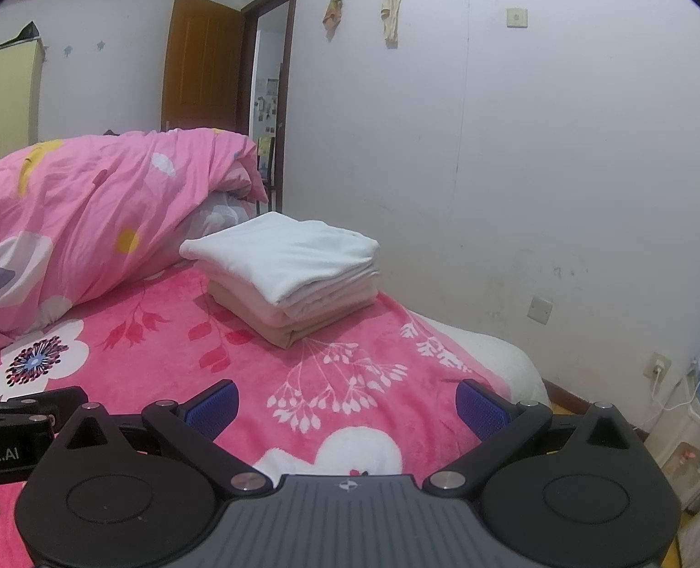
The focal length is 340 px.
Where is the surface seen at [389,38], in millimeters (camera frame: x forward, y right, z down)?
(1260, 183, -1126)

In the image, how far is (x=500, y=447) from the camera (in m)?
0.060

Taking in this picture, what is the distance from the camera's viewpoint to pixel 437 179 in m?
1.306

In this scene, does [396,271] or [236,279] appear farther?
[396,271]

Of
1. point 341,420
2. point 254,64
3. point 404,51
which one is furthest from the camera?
point 254,64

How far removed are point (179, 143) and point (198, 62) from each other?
5.845ft

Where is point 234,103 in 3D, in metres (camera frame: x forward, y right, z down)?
(2.383, -0.925, -1.475)

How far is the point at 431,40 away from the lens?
1127 mm

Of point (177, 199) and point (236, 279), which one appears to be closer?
point (236, 279)

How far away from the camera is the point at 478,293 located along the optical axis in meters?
1.280

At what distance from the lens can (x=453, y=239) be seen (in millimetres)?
1318

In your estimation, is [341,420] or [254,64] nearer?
[341,420]

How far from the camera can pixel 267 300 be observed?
425mm

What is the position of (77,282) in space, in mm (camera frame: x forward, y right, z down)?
(495, -513, -10)

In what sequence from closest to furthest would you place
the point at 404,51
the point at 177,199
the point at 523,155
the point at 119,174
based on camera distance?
1. the point at 119,174
2. the point at 177,199
3. the point at 523,155
4. the point at 404,51

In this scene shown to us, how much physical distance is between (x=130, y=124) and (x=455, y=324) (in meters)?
2.369

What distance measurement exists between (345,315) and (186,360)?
274 millimetres

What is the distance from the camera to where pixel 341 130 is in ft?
5.378

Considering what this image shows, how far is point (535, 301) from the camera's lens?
1102 millimetres

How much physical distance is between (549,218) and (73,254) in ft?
4.282

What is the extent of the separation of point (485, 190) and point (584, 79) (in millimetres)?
582

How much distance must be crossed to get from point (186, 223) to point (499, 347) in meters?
0.710

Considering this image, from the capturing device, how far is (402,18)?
46.63 inches
